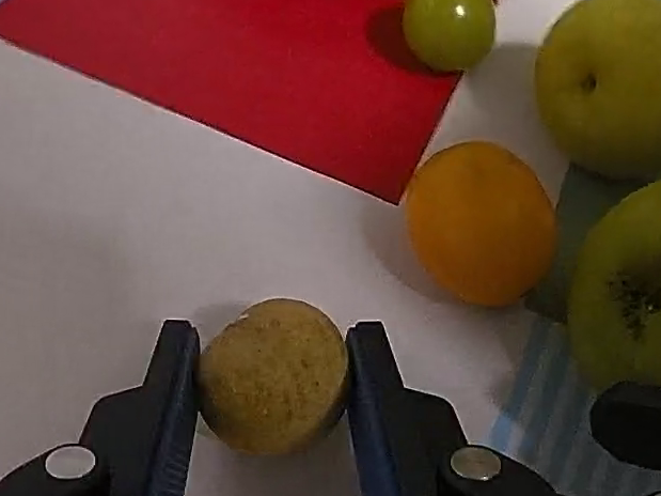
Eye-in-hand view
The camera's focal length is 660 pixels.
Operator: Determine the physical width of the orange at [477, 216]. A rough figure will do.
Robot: 3 cm
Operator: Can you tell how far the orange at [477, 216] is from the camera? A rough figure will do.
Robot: 13 cm
